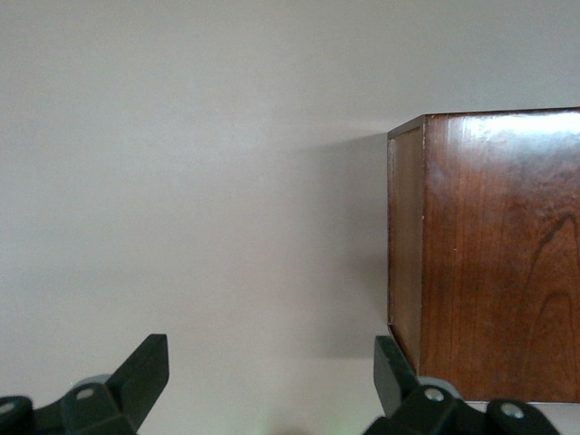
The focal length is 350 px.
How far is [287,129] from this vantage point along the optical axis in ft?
1.962

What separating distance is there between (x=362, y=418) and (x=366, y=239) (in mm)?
349

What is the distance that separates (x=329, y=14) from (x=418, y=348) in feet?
1.700

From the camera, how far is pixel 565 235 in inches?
15.17

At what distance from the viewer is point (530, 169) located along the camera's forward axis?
1.239ft

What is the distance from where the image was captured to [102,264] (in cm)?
66.1

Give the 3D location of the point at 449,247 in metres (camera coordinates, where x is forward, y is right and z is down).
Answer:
(0.397, 0.177, 0.030)

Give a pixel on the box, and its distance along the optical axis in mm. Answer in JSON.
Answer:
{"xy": [481, 253], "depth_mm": 395}

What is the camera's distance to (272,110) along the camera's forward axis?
23.43 inches

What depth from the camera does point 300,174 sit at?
23.93 inches

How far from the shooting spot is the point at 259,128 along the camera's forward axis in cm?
60.1

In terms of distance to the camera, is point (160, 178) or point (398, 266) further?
point (160, 178)

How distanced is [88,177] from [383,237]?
1.785 ft

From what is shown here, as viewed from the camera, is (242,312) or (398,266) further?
(242,312)

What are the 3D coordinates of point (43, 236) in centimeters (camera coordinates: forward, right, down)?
(66.2, -47.5, 2.8)

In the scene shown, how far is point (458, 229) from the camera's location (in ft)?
1.290

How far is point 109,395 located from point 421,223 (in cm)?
36.1

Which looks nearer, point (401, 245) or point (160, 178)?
point (401, 245)
